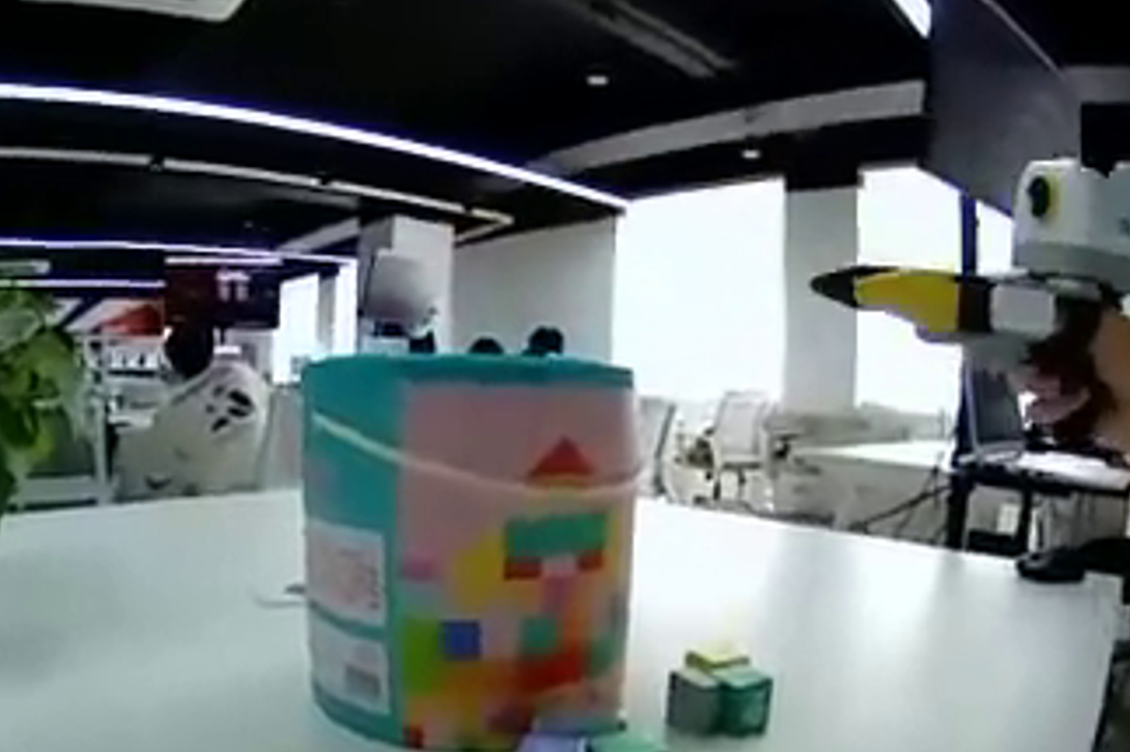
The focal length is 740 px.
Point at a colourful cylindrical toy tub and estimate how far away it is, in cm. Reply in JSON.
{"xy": [467, 543], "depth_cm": 35.0}
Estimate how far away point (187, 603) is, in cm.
58.0
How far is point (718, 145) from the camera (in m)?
5.06
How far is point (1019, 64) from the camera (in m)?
0.90
